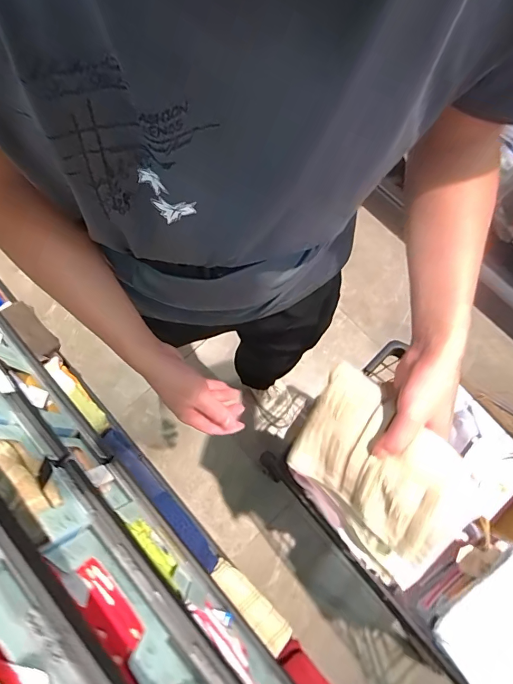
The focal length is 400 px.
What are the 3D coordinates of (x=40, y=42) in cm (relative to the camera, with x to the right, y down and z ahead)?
(-10.2, -14.0, 18.3)

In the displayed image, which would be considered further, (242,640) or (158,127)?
(242,640)

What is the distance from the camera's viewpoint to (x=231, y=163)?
26.9 cm

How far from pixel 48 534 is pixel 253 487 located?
0.895m

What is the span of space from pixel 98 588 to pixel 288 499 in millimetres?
856

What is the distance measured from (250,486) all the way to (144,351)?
0.972 metres

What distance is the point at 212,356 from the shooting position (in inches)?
56.26

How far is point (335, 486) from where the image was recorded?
0.471m

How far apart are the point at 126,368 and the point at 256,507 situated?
65.3 cm

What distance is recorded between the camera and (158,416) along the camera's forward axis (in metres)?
1.324

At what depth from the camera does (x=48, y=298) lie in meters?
1.419

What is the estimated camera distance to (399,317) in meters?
1.482

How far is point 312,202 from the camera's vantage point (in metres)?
0.320

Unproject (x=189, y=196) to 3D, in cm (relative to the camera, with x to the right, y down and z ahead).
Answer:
(-5.0, -10.4, 28.8)

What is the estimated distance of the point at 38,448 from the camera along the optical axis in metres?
0.605

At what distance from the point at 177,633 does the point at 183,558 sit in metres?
0.271

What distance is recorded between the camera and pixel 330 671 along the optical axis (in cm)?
112.2

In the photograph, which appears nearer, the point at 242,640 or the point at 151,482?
the point at 242,640

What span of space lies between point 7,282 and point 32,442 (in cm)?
100.4

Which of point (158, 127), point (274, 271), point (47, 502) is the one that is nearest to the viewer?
point (158, 127)

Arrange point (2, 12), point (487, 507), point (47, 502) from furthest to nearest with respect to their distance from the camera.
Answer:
point (487, 507), point (47, 502), point (2, 12)

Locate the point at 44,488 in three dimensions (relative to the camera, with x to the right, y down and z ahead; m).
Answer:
(-0.299, 0.206, 0.524)

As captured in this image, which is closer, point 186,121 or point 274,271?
point 186,121
